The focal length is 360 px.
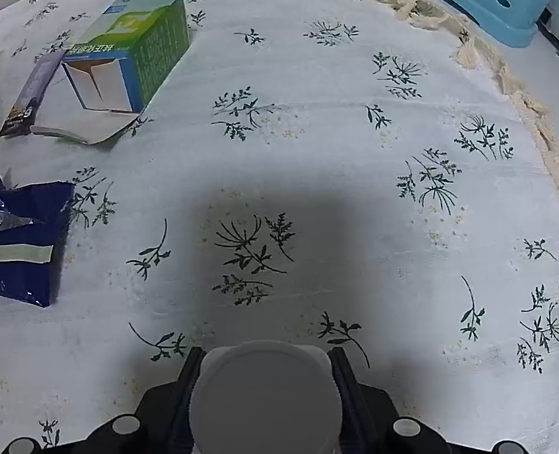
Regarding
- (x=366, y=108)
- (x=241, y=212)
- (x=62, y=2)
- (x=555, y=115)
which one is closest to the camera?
(x=241, y=212)

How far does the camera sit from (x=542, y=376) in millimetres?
138

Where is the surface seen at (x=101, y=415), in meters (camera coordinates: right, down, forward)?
(-0.080, 0.082, 0.130)

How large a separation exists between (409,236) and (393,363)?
62 mm

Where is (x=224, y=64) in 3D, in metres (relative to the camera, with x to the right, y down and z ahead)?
(-0.035, -0.109, 0.222)

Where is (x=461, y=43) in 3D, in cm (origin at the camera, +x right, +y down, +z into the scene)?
(15.0, -15.7, 24.4)

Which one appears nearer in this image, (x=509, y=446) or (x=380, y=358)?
(x=509, y=446)

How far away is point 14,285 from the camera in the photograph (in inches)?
5.69

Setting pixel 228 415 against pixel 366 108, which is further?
pixel 366 108

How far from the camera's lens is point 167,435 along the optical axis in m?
0.07

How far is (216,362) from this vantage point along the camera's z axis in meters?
0.08

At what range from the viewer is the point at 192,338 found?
14.6 cm

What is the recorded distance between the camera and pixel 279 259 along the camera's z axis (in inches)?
6.44

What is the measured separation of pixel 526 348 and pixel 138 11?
29.0cm

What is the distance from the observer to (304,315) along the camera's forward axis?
0.500ft

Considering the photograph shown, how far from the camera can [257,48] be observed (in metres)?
0.23

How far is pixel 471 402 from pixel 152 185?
0.19 metres

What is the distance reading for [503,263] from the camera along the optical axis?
0.17 m

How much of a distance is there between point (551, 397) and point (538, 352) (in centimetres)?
2.7

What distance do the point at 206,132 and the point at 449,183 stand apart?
0.14 m

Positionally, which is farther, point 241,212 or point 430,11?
point 430,11

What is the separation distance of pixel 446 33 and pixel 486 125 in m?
0.11

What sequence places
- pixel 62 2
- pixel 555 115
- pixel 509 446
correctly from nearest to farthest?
pixel 509 446, pixel 555 115, pixel 62 2
